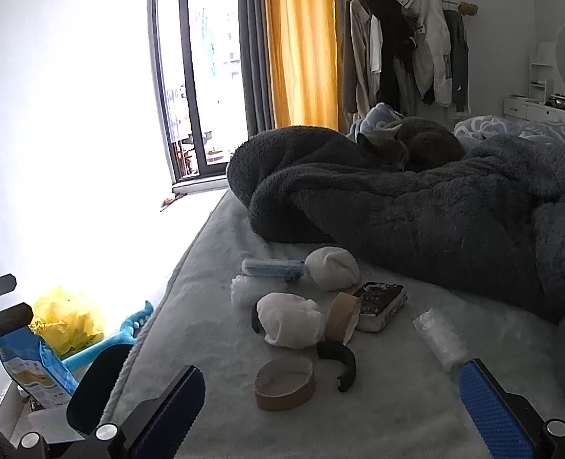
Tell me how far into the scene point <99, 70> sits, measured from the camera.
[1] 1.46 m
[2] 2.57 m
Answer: [1] 1.46 m
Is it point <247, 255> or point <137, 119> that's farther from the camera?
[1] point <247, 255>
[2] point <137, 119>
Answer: [2] point <137, 119>
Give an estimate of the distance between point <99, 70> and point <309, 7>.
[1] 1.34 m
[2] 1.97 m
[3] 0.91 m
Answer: [1] 1.34 m
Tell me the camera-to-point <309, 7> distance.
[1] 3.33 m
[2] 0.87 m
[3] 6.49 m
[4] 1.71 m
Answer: [4] 1.71 m
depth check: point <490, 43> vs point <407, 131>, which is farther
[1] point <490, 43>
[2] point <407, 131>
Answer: [1] point <490, 43>
